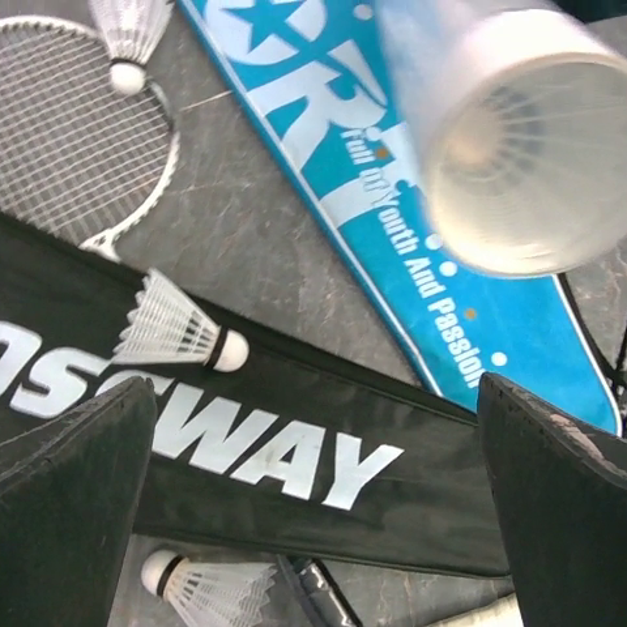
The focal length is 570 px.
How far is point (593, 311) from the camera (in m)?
0.459
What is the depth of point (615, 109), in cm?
14.4
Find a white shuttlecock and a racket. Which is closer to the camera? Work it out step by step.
White shuttlecock: at (171, 336), depth ≈ 34.8 cm
Racket: at (21, 131), depth ≈ 44.9 cm
Compare the depths: 34.8 < 44.9
Closer: white shuttlecock
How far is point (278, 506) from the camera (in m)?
0.339
